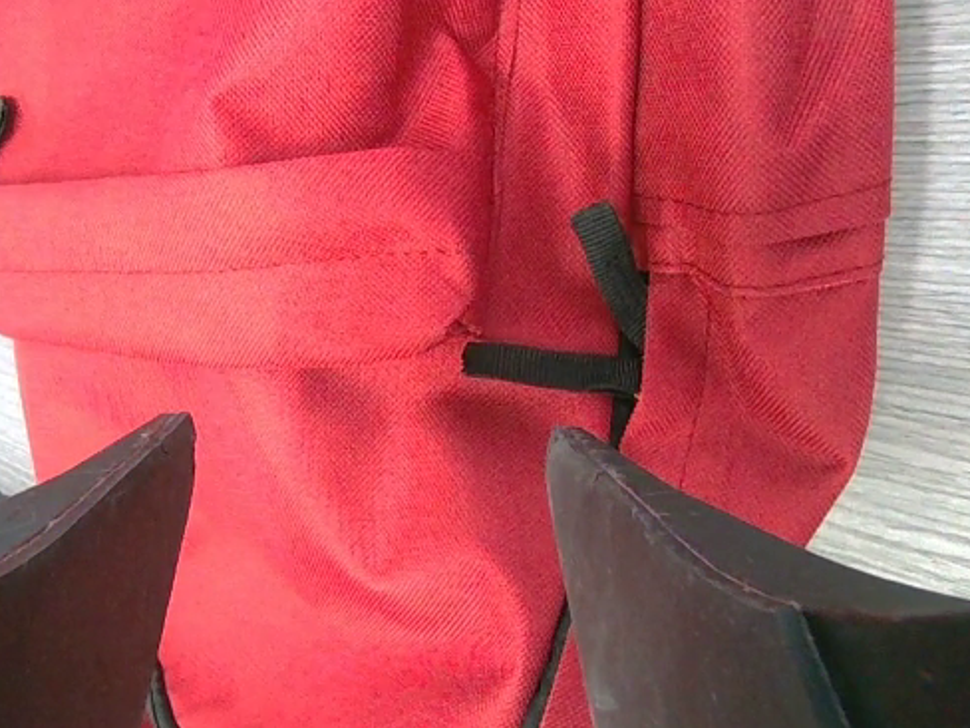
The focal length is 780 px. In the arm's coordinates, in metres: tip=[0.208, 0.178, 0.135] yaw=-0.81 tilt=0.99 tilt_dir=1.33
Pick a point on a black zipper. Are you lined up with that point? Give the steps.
Black zipper: at (165, 719)
Going straight down, the gripper lands at: (507, 401)
Gap right in the picture ≈ -0.144 m
Gap up in the picture ≈ -0.139 m
Picture right, in the arm's axes = (cos(yaw), sin(yaw)) = (cos(-0.81), sin(-0.81)) = (0.689, -0.724)
Picture up, in the arm's axes = (-sin(yaw), cos(yaw)) = (0.724, 0.689)
Move = gap right · picture right + gap up · picture up = -0.144 · (0.689, -0.724) + (-0.139) · (0.724, 0.689) = (-0.200, 0.008) m
Target = tip + move = (0.208, 0.178) + (-0.200, 0.008) = (0.008, 0.186) m
Distance to move = √((-0.200)² + 0.008²) = 0.200 m
Lined up (within 0.02 m)? 0.200 ≥ 0.02, so no
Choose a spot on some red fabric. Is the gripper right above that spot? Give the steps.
Red fabric: at (328, 102)
Going straight down, the gripper lands at: (507, 401)
Gap right in the picture ≈ -0.032 m
Gap up in the picture ≈ 0.071 m
Picture right, in the arm's axes = (cos(yaw), sin(yaw)) = (cos(-0.81), sin(-0.81)) = (0.689, -0.724)
Picture up, in the arm's axes = (-sin(yaw), cos(yaw)) = (0.724, 0.689)
Move = gap right · picture right + gap up · picture up = -0.032 · (0.689, -0.724) + 0.071 · (0.724, 0.689) = (0.029, 0.072) m
Target = tip + move = (0.208, 0.178) + (0.029, 0.072) = (0.237, 0.250) m
Distance to move = √(0.029² + 0.072²) = 0.078 m
Lined up (within 0.02 m)? 0.078 ≥ 0.02, so no
